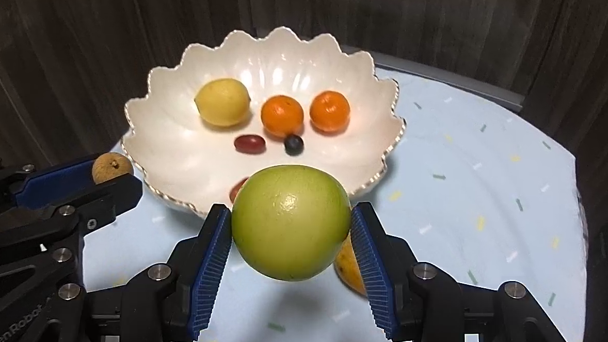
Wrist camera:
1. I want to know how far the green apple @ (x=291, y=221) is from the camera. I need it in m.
about 0.104 m
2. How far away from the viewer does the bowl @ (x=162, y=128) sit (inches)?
about 13.3 in
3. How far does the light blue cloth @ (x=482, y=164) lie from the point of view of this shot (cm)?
about 31.5 cm
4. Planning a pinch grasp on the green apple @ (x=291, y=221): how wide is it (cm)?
about 4.4 cm
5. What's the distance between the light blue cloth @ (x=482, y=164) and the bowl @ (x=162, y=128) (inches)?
about 14.4 in
